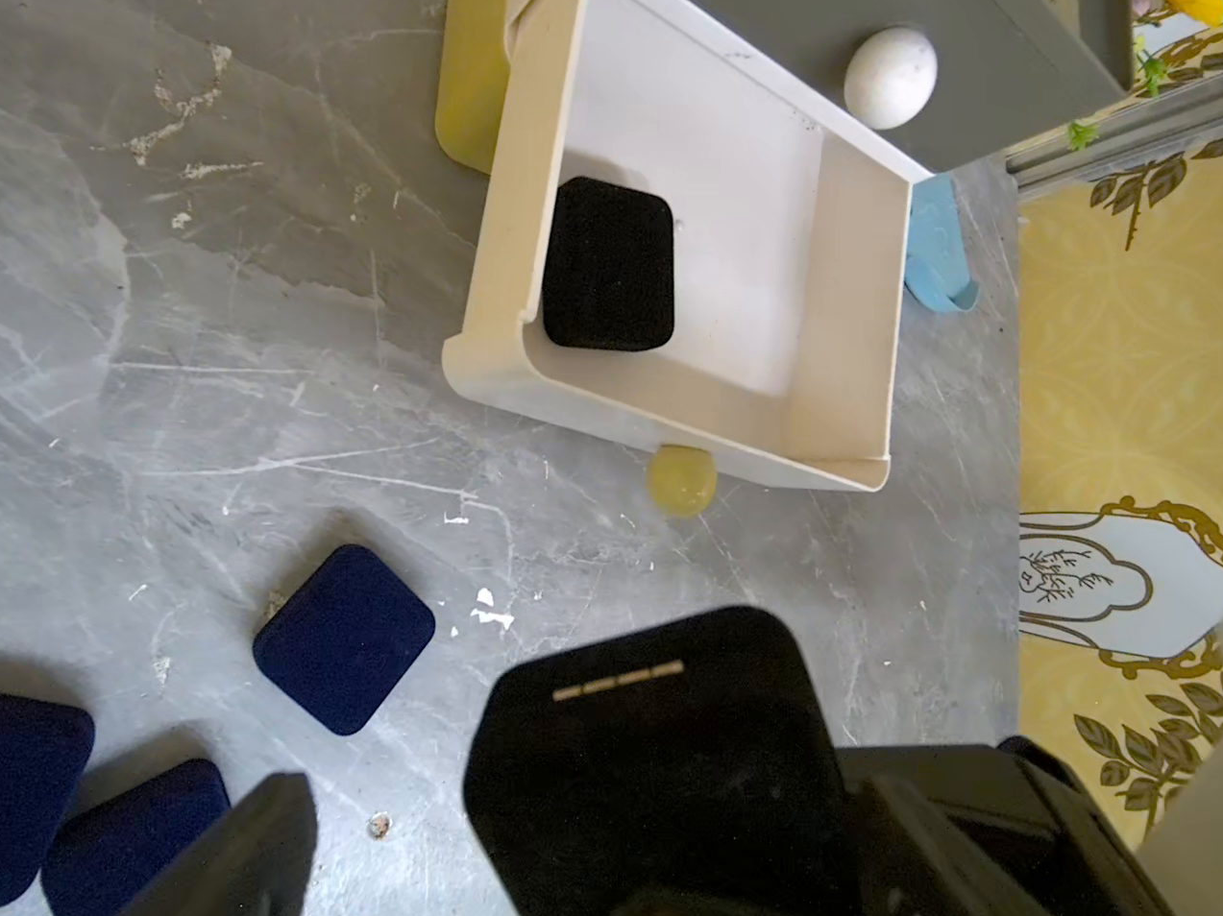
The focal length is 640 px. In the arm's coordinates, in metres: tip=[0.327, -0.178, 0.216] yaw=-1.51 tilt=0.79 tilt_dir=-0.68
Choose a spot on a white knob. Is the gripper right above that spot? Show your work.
White knob: pixel (894, 63)
Where the gripper would land: (295, 620)
Offset right in the image ≈ 0.152 m
Offset up in the image ≈ 0.182 m
Image right, in the arm's axes = (cos(yaw), sin(yaw)) = (cos(-1.51), sin(-1.51)) = (0.061, -0.998)
Image up, in the arm's axes = (-sin(yaw), cos(yaw)) = (0.998, 0.061)
Move = offset right × image right + offset up × image up = 0.152 × (0.061, -0.998) + 0.182 × (0.998, 0.061) = (0.191, -0.141) m
Target = tip + move = (0.327, -0.178) + (0.191, -0.141) = (0.518, -0.319) m
Length of the move = √(0.191² + (-0.141)²) = 0.237 m
Lined up (within 0.02 m)? 0.237 ≥ 0.02, so no
